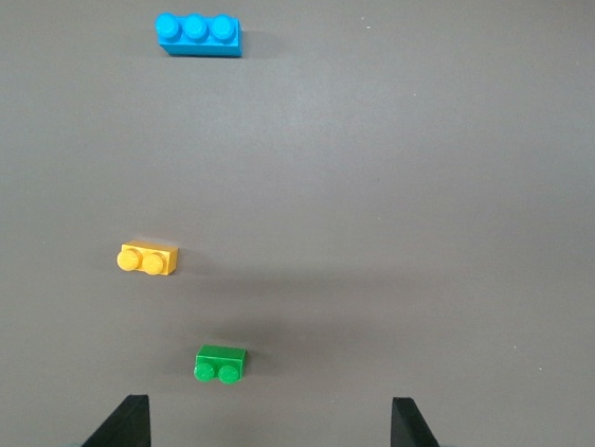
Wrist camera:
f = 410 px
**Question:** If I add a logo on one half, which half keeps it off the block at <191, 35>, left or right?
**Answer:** right

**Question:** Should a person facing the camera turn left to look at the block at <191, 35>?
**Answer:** no

